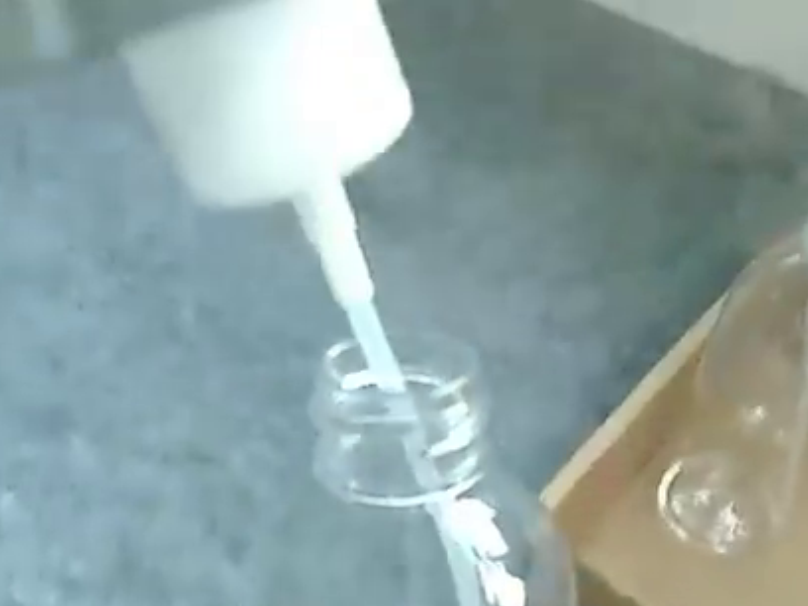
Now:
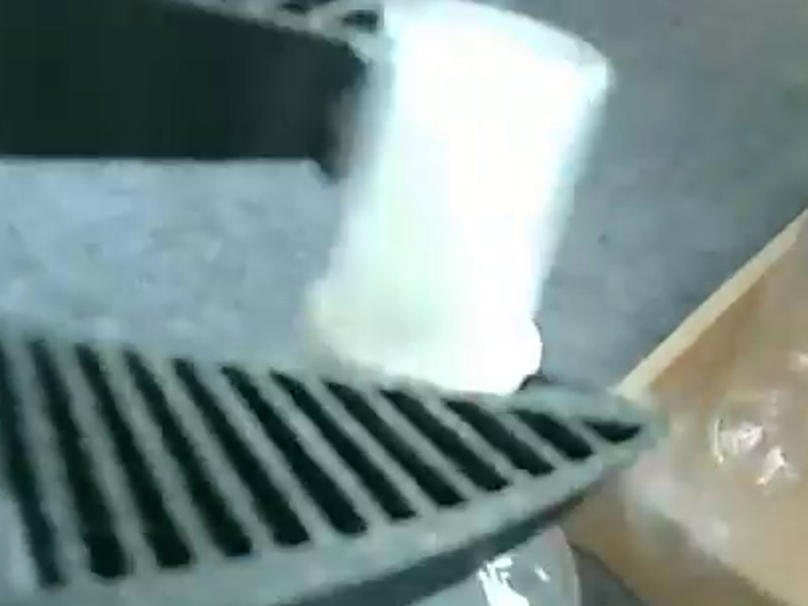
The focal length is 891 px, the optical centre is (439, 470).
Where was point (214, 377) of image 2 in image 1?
moved
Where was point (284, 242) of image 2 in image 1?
[244, 346]
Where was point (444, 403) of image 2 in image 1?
moved
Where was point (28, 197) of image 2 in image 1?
out of view
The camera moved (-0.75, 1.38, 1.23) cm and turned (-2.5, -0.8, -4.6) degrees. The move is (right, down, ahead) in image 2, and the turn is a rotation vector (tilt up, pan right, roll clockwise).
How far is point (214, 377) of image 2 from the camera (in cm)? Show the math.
Same point in image 1: it moved, so can't triangulate
Estimated depth ≈ 6.3 cm
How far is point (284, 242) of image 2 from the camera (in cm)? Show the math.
Same point in image 1: (244, 346)
Lens distortion: small
Corrected for the turn = (244, 346) rotated by (2.5, 0.8, 4.6) degrees = (268, 292)
Parallax in y = 292 - 242 = 50 px
Pixels from centre = 292 - 470 = -178 px
Depth = (focal length · move down - pixels from centre · move ahead) / parallax = (891 · 1.38 - (-178) · 1.23) / 50 = (1229.58 - (-218.94)) / 50 = 1448.52 / 50 = 29.0 cm
